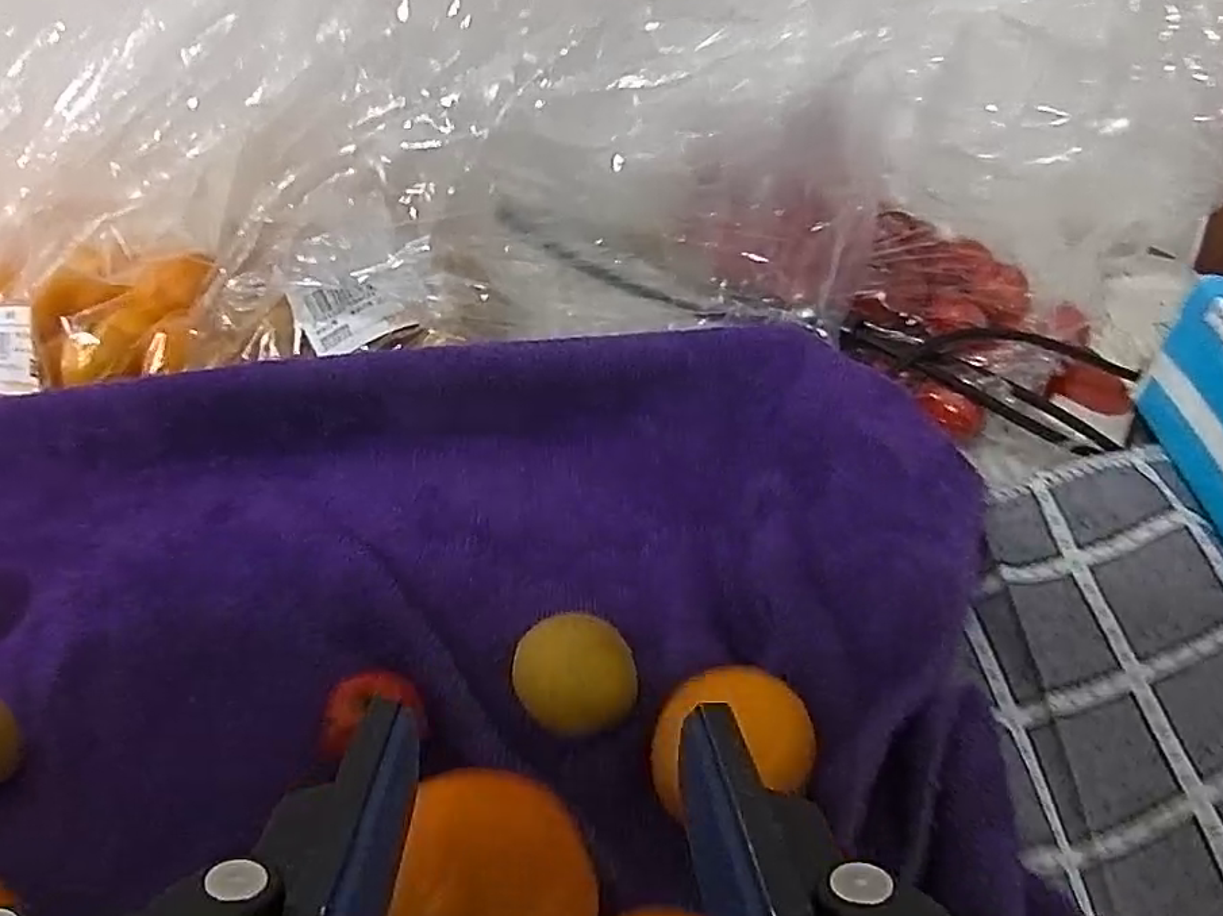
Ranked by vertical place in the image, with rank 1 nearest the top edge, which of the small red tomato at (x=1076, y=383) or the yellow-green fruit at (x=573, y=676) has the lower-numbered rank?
The small red tomato
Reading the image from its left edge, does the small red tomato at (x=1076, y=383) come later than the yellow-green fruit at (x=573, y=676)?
Yes
